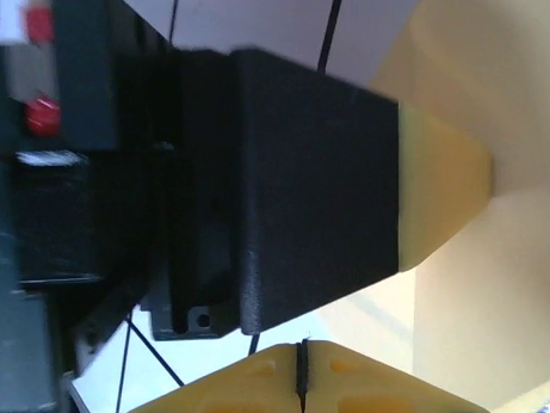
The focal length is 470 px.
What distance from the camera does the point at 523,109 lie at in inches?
4.47

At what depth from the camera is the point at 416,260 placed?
0.098 metres

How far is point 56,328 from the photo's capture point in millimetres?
74

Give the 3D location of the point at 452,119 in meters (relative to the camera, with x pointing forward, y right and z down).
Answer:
(0.127, 0.049, -0.024)

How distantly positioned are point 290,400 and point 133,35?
6.3cm

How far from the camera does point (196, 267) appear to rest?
4.03 inches

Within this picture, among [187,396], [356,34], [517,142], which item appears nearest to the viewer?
[187,396]

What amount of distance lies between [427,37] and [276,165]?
0.229 feet

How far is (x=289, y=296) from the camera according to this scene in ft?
0.318

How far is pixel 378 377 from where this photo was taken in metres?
0.073

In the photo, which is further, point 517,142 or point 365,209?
point 517,142

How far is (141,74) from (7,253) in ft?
0.118

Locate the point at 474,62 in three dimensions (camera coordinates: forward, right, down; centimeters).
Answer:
(12.1, 5.3, -3.8)

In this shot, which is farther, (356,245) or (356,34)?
(356,34)

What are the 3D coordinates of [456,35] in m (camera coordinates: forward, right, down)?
(0.124, 0.049, -0.046)

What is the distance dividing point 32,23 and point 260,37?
0.120 m

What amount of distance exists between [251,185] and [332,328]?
0.090m

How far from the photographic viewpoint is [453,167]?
0.105 m

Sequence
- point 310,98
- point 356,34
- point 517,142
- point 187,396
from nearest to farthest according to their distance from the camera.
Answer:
1. point 187,396
2. point 310,98
3. point 517,142
4. point 356,34

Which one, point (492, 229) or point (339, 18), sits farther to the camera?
point (339, 18)

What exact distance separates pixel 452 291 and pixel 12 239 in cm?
11.0

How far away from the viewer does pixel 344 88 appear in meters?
0.092

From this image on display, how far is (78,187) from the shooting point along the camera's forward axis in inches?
2.77
